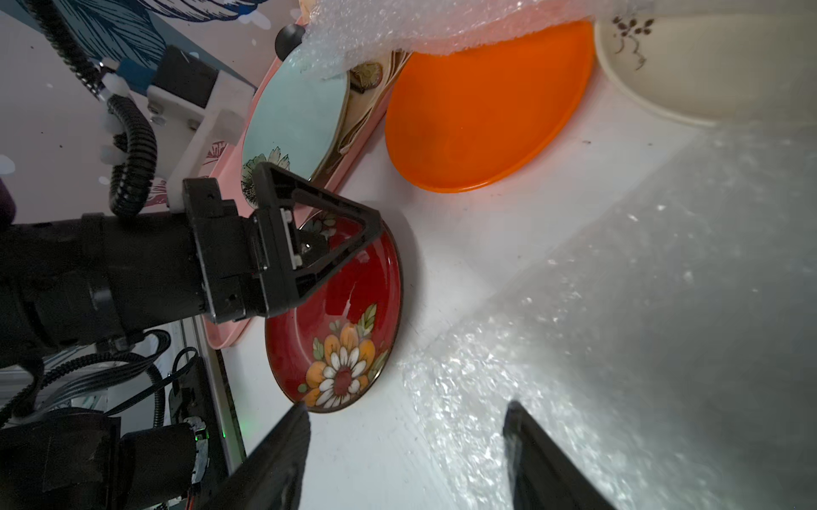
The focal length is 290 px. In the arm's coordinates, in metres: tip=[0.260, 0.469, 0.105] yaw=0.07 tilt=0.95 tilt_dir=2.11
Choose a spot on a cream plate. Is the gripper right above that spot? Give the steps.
Cream plate: at (686, 66)
Going straight down, the gripper lands at: (489, 394)
Error right in the image: about 0.120 m
Error up in the image: about 0.150 m
Image right, in the arm's axes = (cos(yaw), sin(yaw)) = (cos(0.07), sin(0.07)) = (0.998, 0.070)
Image up, in the arm's axes = (-sin(yaw), cos(yaw)) = (-0.070, 0.998)
Move = error right * image right + error up * image up = 0.120 * (0.998, 0.070) + 0.150 * (-0.070, 0.998) = (0.109, 0.158) m
Target = tip + move = (0.260, 0.469) + (0.109, 0.158) = (0.369, 0.627) m
Length of the move = sqrt(0.109^2 + 0.158^2) = 0.192 m
Lined up (within 0.02 m)? 0.192 >= 0.02, so no
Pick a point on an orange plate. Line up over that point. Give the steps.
Orange plate: at (477, 114)
Going straight down, the gripper lands at: (489, 394)
Error right in the image: about 0.010 m (as if seen from straight overhead; perspective puts the point's pixel left of the landing spot)
Error up in the image: about 0.177 m
Image right, in the arm's axes = (cos(yaw), sin(yaw)) = (cos(0.07), sin(0.07)) = (0.998, 0.070)
Image up, in the arm's axes = (-sin(yaw), cos(yaw)) = (-0.070, 0.998)
Move = error right * image right + error up * image up = 0.010 * (0.998, 0.070) + 0.177 * (-0.070, 0.998) = (-0.002, 0.177) m
Target = tip + move = (0.260, 0.469) + (-0.002, 0.177) = (0.258, 0.646) m
Length of the move = sqrt((-0.002)^2 + 0.177^2) = 0.177 m
Lined up already (within 0.02 m)? 0.177 >= 0.02, so no
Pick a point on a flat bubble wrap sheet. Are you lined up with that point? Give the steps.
Flat bubble wrap sheet: at (619, 309)
Going straight down, the gripper lands at: (489, 394)
Error right in the image: about 0.070 m
Error up in the image: about 0.040 m
Image right, in the arm's axes = (cos(yaw), sin(yaw)) = (cos(0.07), sin(0.07)) = (0.998, 0.070)
Image up, in the arm's axes = (-sin(yaw), cos(yaw)) = (-0.070, 0.998)
Move = error right * image right + error up * image up = 0.070 * (0.998, 0.070) + 0.040 * (-0.070, 0.998) = (0.067, 0.045) m
Target = tip + move = (0.260, 0.469) + (0.067, 0.045) = (0.327, 0.514) m
Length of the move = sqrt(0.067^2 + 0.045^2) = 0.081 m
Lined up (within 0.02 m)? 0.081 >= 0.02, so no
